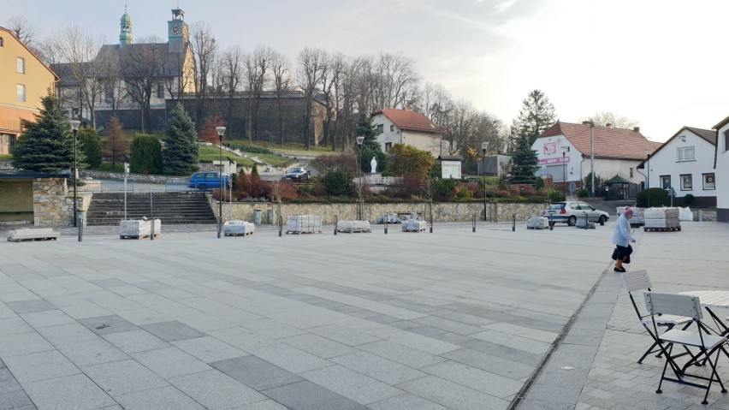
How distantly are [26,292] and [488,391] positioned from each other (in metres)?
8.90

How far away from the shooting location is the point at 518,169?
54.4m

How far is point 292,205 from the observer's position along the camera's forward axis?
1382 inches

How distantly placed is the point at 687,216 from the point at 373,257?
36047mm

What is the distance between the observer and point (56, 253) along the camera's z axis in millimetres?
16359

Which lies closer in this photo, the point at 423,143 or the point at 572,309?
the point at 572,309

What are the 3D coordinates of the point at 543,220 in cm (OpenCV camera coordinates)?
(1014, 87, 3073)

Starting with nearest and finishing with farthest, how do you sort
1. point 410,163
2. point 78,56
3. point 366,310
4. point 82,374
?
point 82,374 → point 366,310 → point 410,163 → point 78,56

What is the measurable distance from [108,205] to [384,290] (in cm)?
2729

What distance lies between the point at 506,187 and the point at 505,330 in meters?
44.2

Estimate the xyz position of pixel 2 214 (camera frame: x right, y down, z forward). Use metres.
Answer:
(-20.79, 0.54, 31.16)

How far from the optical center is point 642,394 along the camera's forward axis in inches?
195

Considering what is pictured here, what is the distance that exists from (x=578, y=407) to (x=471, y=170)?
63.3 meters

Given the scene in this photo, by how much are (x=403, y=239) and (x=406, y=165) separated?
23761 mm

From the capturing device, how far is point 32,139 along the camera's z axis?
3322 cm

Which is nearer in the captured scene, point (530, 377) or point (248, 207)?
point (530, 377)

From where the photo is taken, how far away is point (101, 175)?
1849 inches

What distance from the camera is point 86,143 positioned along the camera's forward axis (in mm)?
47750

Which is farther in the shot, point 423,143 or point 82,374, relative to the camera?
point 423,143

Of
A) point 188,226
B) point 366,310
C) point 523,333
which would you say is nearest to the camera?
point 523,333

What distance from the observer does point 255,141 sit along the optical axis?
260 ft

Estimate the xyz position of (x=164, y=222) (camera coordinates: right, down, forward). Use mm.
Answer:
(-11668, 999, 31719)

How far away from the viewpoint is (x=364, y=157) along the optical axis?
5088cm
